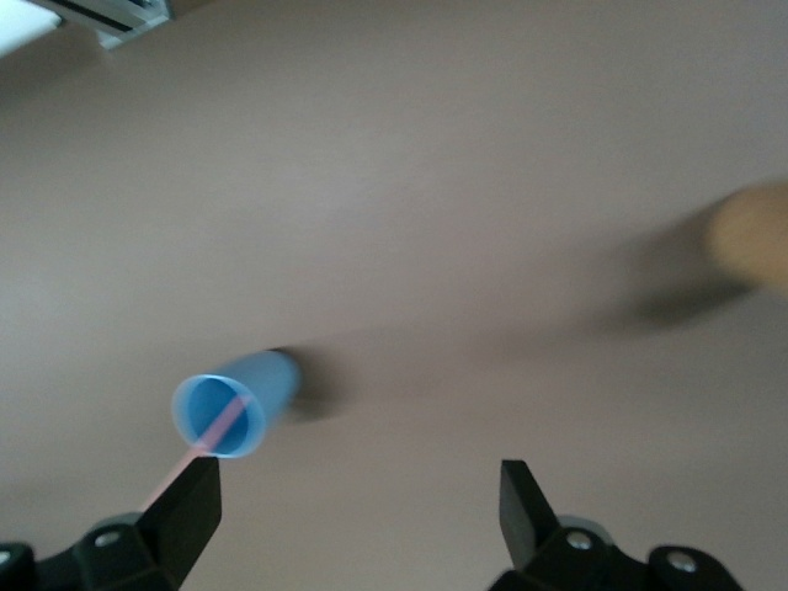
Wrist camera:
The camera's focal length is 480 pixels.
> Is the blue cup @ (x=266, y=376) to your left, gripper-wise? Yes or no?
Yes.
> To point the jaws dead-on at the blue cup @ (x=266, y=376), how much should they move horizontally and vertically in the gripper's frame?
Shift 11.1 centimetres to the left and 4.8 centimetres down.
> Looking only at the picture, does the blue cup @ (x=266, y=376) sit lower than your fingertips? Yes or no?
No.
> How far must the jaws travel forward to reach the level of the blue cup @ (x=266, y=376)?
Roughly 28.7 centimetres ahead of the tips.
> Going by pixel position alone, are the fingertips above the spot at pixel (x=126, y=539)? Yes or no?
Yes.
